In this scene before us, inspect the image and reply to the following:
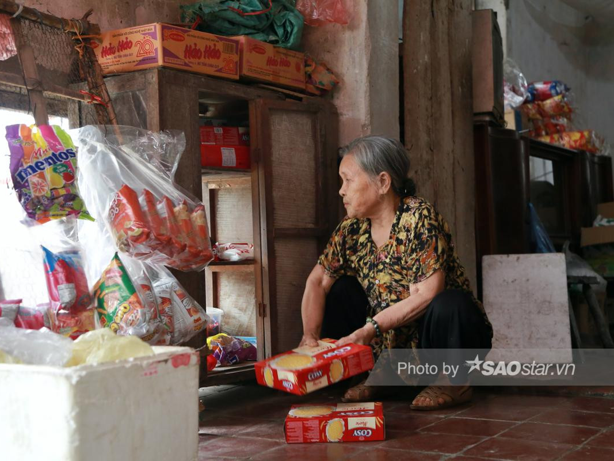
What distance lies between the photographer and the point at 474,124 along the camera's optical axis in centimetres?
466

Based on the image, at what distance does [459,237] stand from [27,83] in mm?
2790

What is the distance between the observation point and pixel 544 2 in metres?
7.03

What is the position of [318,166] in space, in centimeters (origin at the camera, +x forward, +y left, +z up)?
(352, -6, 31)

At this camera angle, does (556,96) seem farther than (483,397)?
Yes

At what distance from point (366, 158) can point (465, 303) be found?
710 millimetres

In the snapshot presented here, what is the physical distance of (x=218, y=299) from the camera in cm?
391

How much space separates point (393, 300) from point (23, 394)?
1.90 metres

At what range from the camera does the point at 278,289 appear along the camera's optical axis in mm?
3310

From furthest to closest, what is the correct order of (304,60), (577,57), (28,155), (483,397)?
(577,57)
(304,60)
(483,397)
(28,155)

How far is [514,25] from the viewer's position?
6.30 m

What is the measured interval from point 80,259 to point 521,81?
411 cm

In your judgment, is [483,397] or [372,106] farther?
[372,106]

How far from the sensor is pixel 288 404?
301 centimetres

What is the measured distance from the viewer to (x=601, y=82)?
7.85 meters

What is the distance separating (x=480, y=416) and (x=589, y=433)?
431 millimetres

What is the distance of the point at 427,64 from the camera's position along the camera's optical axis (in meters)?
4.28

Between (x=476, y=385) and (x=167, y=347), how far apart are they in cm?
210

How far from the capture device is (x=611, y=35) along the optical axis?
7.85 m

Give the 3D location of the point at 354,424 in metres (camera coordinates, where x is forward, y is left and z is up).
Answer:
(2.30, -0.15, -0.62)

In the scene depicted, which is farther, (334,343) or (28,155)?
(334,343)

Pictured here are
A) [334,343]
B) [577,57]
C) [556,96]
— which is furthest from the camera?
[577,57]

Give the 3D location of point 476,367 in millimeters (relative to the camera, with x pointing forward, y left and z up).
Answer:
(2960, -700, -566)
